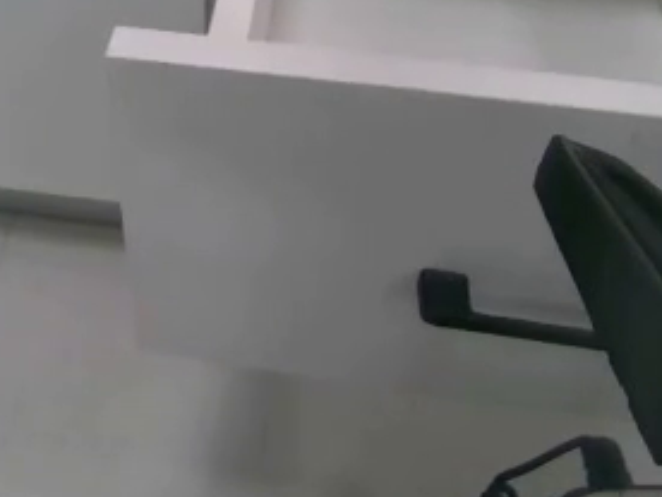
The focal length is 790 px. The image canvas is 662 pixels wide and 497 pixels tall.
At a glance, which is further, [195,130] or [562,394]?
[562,394]

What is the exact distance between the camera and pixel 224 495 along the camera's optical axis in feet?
2.435

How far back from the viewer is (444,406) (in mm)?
827

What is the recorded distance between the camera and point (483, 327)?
1.164 ft

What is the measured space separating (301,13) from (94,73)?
19.1 cm

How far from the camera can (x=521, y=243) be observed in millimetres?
343

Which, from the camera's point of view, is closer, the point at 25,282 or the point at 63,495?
the point at 63,495

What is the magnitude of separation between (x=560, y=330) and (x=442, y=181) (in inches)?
3.63

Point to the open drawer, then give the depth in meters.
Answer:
(483,145), 0.303 meters

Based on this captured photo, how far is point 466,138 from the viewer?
0.985ft

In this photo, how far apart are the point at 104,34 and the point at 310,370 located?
34.2cm

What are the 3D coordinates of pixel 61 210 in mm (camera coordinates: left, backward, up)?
(316, -877, 44)

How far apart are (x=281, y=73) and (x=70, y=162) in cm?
50.6

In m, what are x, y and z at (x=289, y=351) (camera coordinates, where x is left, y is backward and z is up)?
(0.024, -0.420, -0.054)

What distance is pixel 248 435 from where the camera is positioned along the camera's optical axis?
0.780 metres

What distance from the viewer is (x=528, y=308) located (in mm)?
376

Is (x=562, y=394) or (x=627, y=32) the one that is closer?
(x=562, y=394)

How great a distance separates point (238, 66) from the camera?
0.920 ft
